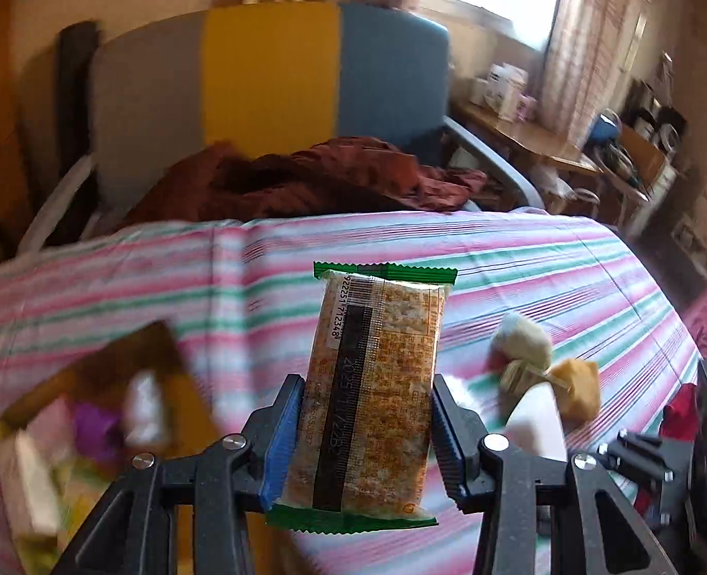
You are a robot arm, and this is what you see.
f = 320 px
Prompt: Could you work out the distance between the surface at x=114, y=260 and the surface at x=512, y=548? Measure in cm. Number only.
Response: 49.8

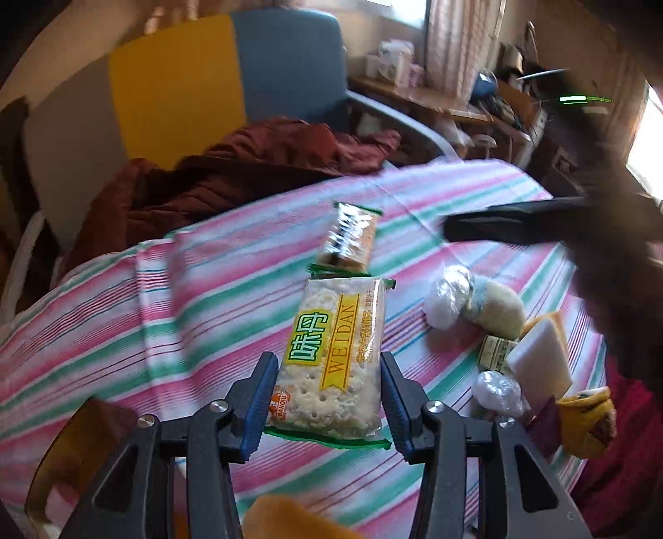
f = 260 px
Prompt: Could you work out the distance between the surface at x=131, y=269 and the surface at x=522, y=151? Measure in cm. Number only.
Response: 233.6

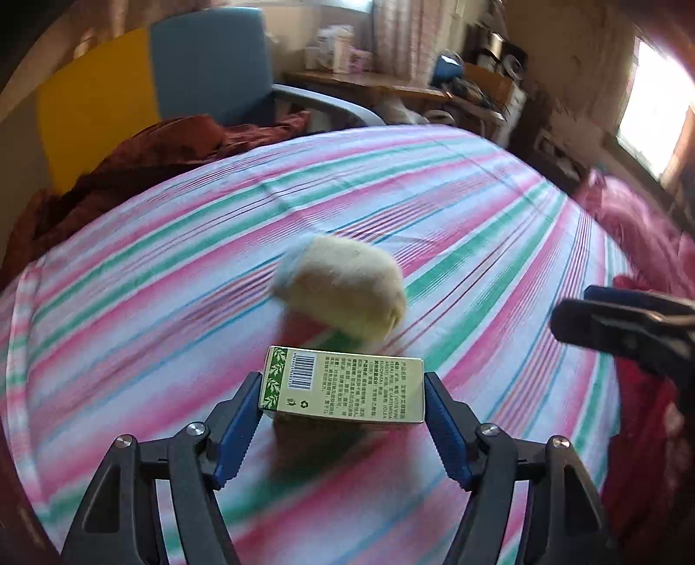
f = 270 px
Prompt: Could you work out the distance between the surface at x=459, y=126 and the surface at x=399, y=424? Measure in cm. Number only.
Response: 203.4

